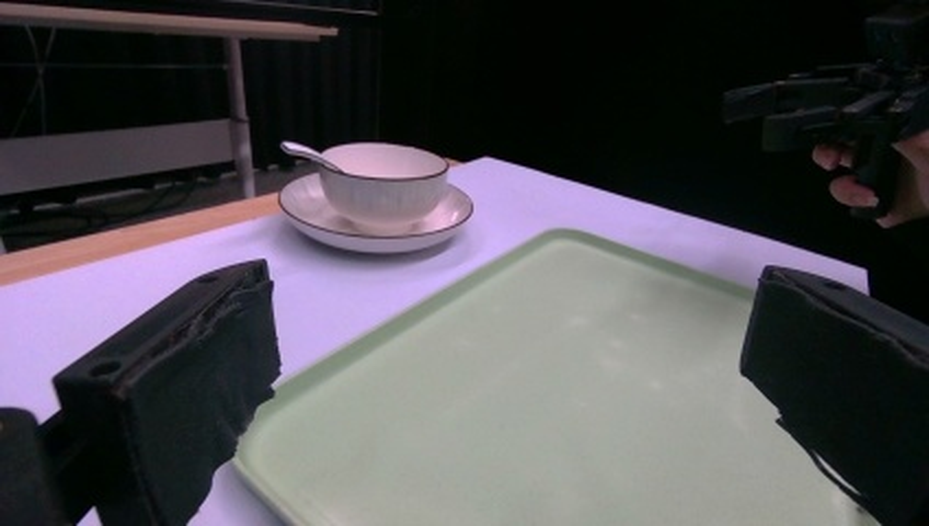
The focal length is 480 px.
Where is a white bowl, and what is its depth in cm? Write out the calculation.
Pixel: (384, 189)
Opposite edges: (323, 188), (445, 188)
Size in the image = 445 − 323 = 122 px
True size ≈ 10.4 cm
Distance = focal length × true size / size in the image = 480 × 10.4 / 122 = 40.9 cm
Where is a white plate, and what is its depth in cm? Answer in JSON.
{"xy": [340, 237], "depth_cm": 38.0}
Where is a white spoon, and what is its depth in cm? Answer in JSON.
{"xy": [294, 147], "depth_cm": 39.0}
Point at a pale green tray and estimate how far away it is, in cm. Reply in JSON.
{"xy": [546, 402], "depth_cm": 27.3}
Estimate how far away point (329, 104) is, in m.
2.47
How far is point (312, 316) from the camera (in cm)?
32.8
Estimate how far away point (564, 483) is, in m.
0.23
